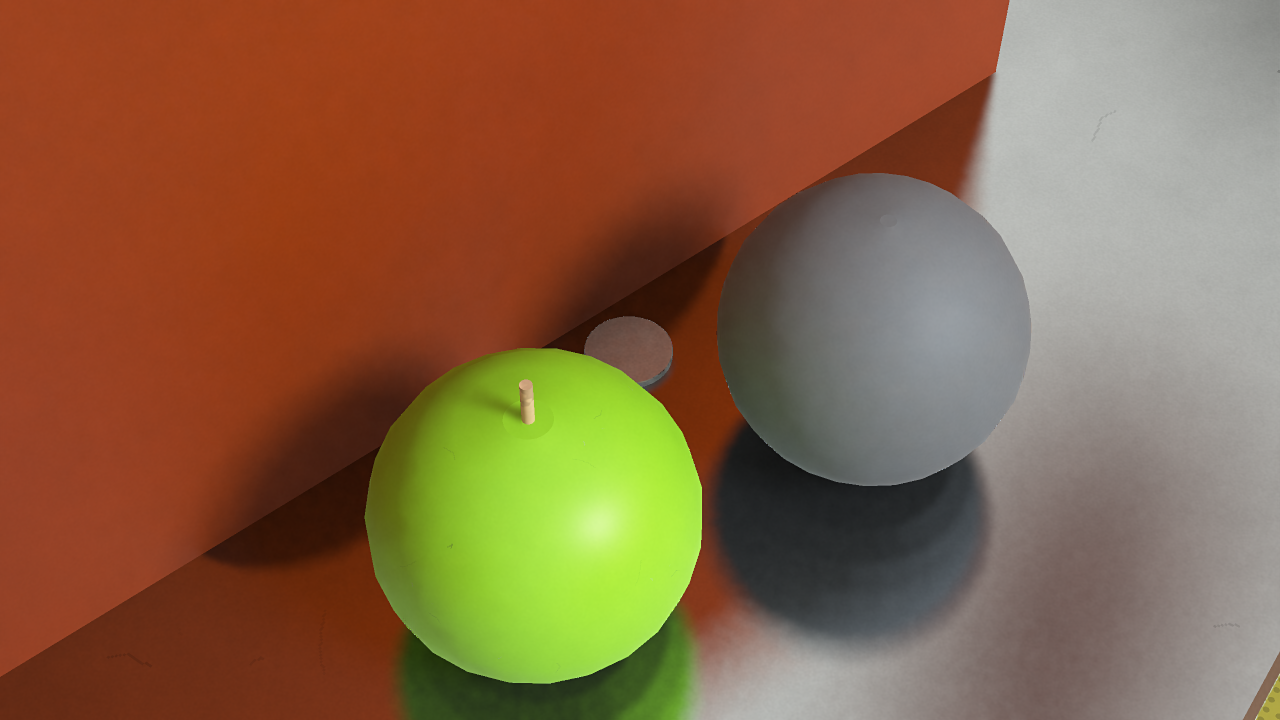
Q1. Estimate the camera's range to the ball at (874, 329). Give it in cm. Round it.
A1. 37 cm.

Q2. Relative to the camera, is the coin at (632, 348) farther off than point (645, 507)? Return a boolean.
A2. True

Q3. For point (663, 340) and point (863, 329), whose distance to the camera is larger?
A3. Point (663, 340).

Q4. Estimate depth: point (92, 458). Give it in cm. Round it.
A4. 36 cm.

Q5. I want to know how far point (861, 360) is from the camera. Give it in cm. Round it.
A5. 37 cm.

Q6. I want to know how far point (1027, 622) is from the camera. Give it in cm. Round it.
A6. 39 cm.

Q7. Let me know the depth of point (943, 266). Give it in cm. Round it.
A7. 37 cm.

Q8. How far is it from the coin at (632, 348) over to point (861, 360)? Give it in cm. Round it.
A8. 8 cm.

